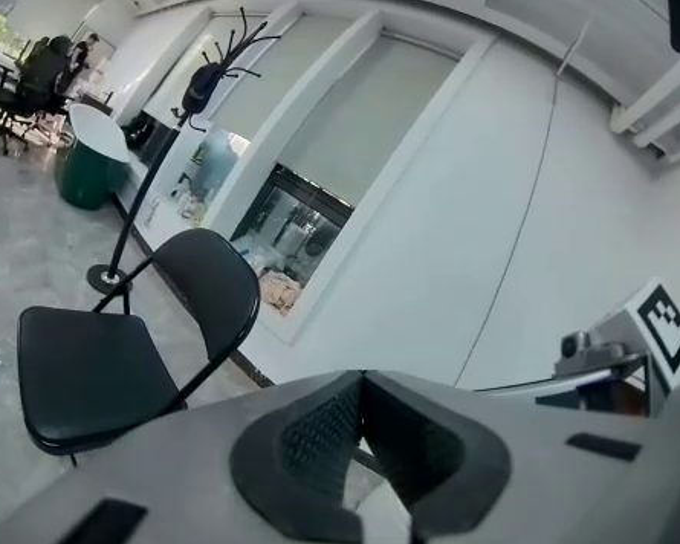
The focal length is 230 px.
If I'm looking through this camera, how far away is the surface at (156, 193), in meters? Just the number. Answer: 1.62
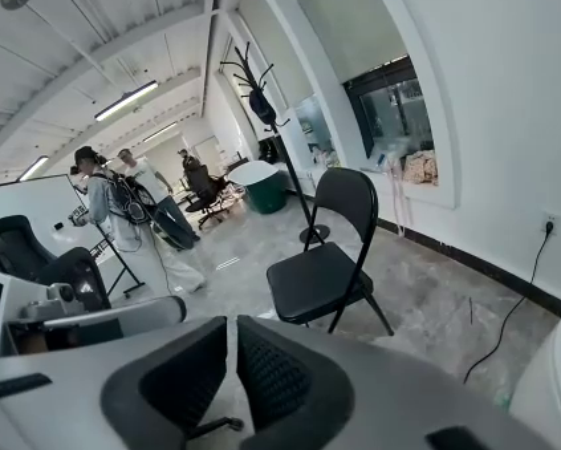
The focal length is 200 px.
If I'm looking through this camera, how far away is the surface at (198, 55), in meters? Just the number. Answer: 2.74
